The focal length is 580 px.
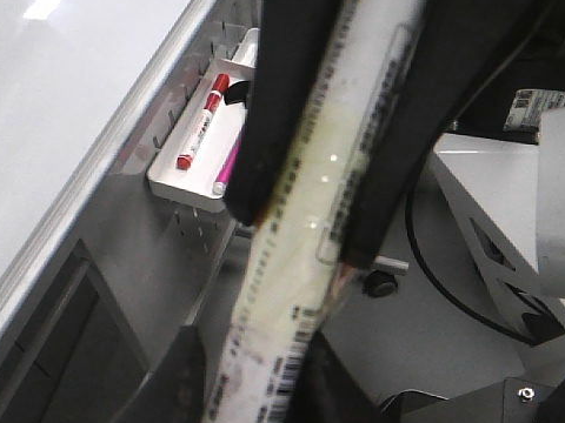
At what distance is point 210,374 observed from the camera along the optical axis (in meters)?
0.09

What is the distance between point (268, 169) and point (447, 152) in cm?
45.9

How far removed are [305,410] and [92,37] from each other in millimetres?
397

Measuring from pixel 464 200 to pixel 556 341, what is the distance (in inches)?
6.32

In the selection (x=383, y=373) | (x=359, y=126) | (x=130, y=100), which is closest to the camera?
(x=359, y=126)

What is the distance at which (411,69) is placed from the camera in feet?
0.32

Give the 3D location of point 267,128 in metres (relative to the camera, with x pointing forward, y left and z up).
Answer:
(0.098, 0.003, 0.014)

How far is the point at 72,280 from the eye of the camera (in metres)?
0.47

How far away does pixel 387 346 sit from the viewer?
1291 millimetres

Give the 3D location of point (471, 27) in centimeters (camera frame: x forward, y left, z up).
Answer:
(9.4, -3.0, 2.9)

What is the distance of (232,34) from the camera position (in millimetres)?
727

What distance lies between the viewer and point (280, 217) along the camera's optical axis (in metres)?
0.10

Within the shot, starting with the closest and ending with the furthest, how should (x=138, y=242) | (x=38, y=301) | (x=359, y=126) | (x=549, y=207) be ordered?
(x=359, y=126) → (x=549, y=207) → (x=38, y=301) → (x=138, y=242)

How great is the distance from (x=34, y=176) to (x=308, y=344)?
1.032 feet

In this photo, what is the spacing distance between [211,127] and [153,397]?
0.57m

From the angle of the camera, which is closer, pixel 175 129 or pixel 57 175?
pixel 57 175

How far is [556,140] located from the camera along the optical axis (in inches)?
7.85

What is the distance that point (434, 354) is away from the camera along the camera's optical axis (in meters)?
1.28

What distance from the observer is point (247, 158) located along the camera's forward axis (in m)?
0.10

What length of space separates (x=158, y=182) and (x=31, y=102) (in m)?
0.21

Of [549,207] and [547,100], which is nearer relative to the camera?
[549,207]

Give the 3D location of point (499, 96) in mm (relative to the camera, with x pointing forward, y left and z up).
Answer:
(481, -174, 93)

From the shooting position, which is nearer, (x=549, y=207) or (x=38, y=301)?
(x=549, y=207)
